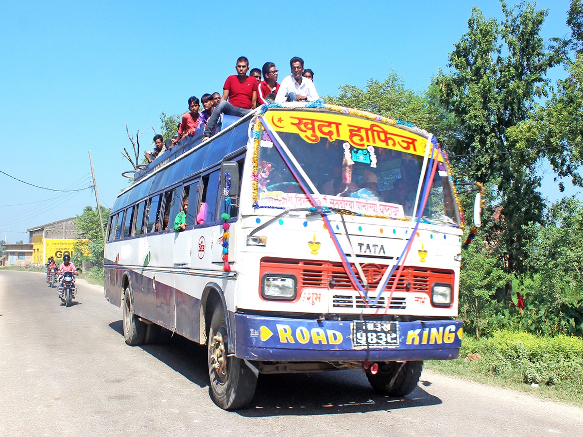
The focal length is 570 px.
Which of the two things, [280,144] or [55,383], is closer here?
[280,144]

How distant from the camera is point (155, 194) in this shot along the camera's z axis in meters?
9.42

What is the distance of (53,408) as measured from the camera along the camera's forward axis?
19.0ft

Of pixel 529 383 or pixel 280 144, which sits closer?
pixel 280 144

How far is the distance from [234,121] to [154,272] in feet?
10.1

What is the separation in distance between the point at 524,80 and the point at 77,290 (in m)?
22.3

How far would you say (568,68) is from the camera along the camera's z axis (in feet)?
54.9

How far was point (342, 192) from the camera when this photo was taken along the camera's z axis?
18.3ft

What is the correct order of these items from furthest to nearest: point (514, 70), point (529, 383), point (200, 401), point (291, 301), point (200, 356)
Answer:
1. point (514, 70)
2. point (200, 356)
3. point (529, 383)
4. point (200, 401)
5. point (291, 301)

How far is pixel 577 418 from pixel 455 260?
1998 mm

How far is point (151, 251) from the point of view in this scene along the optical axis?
918cm

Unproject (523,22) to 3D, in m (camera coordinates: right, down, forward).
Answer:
(7.76, -6.58, 19.74)

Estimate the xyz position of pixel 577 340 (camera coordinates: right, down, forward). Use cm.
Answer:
(407, 174, 843)

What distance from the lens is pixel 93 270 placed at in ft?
164

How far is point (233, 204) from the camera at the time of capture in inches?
213

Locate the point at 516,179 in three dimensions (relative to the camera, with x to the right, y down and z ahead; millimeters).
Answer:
(7178, -1251, 18797)

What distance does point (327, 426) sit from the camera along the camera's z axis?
5248 millimetres

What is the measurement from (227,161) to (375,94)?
74.6 ft

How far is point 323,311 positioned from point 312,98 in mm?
4245

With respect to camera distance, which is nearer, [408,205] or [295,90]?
[408,205]

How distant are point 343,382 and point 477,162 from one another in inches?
570

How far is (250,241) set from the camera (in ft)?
16.7

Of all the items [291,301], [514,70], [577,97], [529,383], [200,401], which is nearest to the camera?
[291,301]
